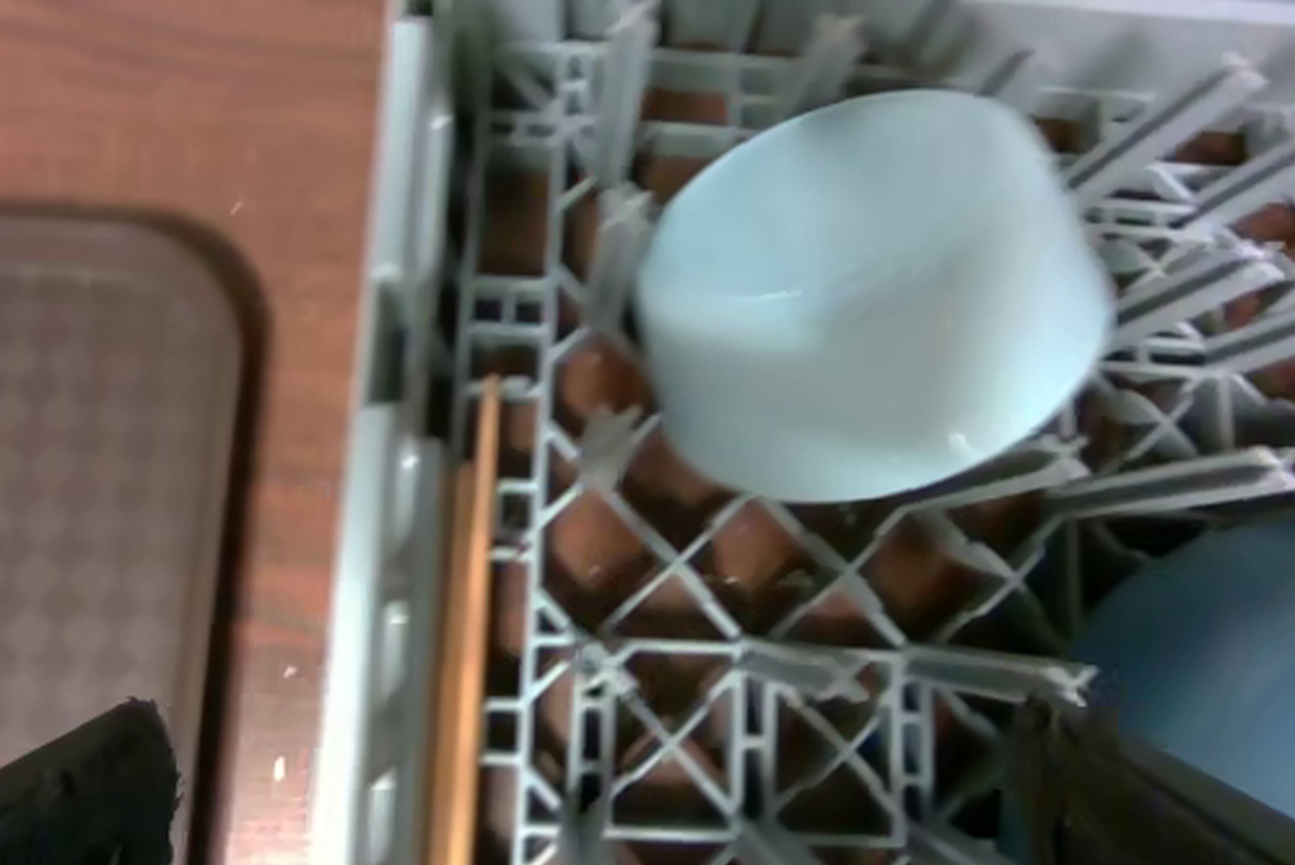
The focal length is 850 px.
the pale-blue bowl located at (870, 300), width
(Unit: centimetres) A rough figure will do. 10 cm
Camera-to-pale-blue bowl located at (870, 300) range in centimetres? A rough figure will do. 18 cm
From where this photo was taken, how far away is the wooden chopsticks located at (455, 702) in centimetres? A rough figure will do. 25 cm
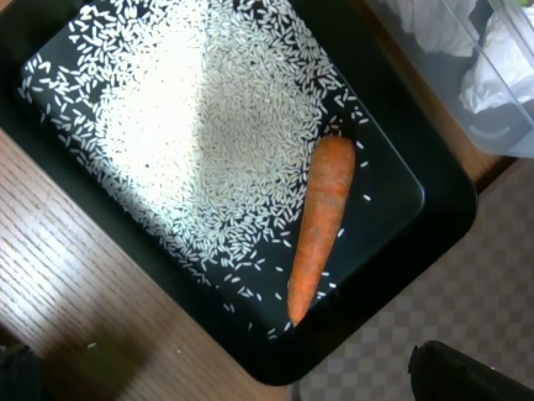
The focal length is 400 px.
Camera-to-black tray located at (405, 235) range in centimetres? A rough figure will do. 29 cm
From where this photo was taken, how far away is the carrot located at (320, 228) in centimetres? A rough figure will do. 26 cm
